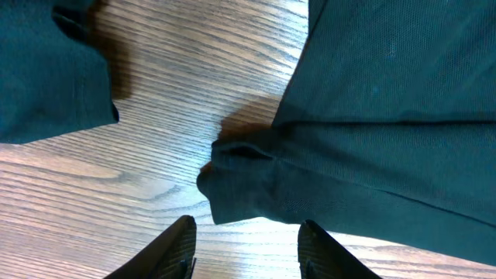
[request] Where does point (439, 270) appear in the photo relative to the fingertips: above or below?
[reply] below
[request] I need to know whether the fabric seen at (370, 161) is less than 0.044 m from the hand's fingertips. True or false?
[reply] false
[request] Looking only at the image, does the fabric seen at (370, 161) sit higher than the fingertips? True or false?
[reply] true
